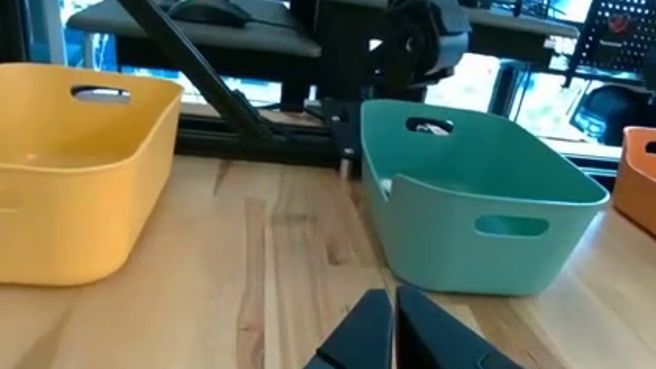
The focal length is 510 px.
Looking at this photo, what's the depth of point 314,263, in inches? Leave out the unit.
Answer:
13.8
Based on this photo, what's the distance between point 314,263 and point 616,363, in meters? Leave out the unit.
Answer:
0.199
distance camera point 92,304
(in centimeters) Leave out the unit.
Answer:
28.0
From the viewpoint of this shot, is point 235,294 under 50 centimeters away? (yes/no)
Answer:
Yes
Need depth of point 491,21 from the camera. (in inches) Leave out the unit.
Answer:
32.3
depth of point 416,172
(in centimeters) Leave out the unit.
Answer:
49.7
